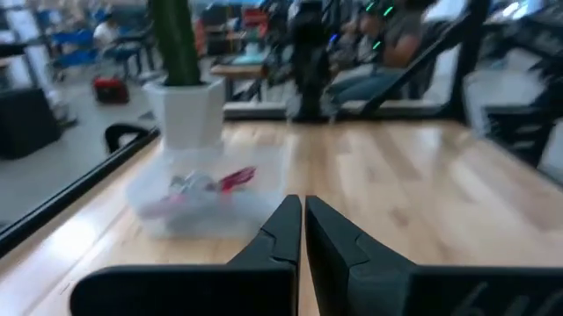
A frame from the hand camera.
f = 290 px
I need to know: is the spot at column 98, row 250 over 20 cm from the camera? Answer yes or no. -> Yes
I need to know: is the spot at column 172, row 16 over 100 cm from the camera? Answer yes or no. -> No
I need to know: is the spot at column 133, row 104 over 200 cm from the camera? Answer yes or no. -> Yes
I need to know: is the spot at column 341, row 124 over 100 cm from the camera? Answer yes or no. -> No
